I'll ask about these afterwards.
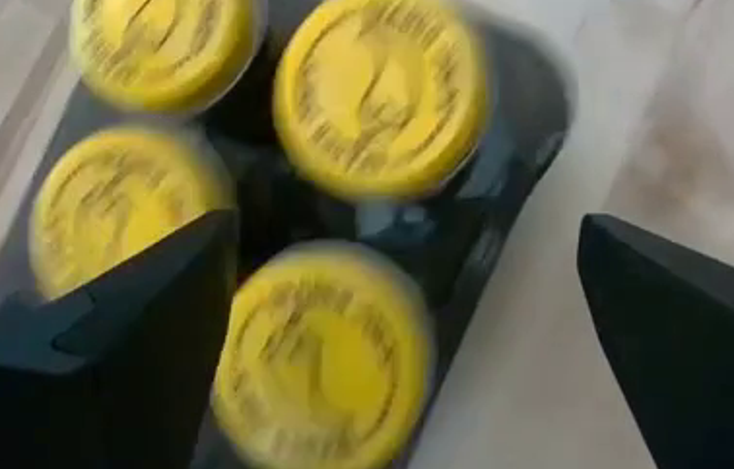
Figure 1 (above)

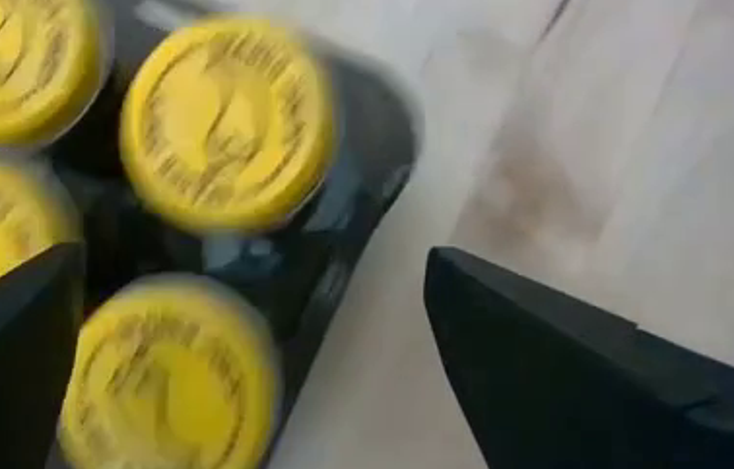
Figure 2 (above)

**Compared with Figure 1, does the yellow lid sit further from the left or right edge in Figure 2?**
right

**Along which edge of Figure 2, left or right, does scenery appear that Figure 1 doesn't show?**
right

